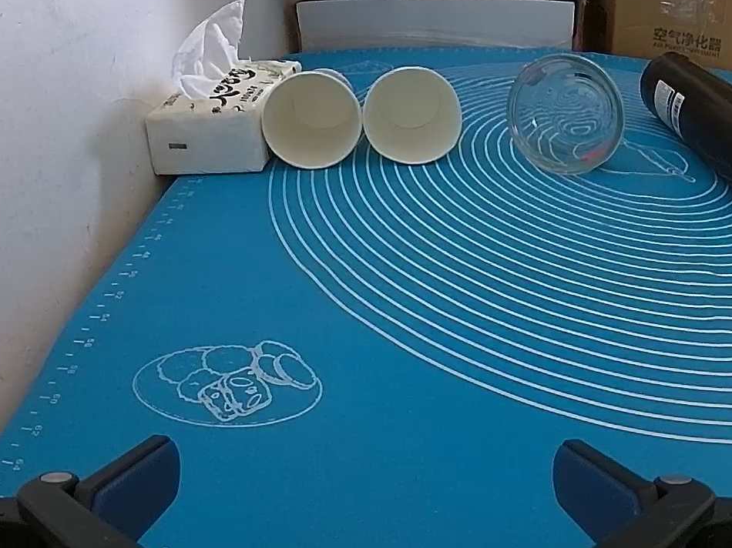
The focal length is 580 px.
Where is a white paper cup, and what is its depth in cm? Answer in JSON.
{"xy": [414, 118], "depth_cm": 38.4}
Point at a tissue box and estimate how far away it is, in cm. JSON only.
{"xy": [192, 135], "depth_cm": 38.6}
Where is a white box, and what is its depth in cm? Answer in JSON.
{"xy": [341, 24], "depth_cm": 69.1}
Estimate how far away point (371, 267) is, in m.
0.30
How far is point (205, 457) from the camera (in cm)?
21.0
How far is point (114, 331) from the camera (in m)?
0.27
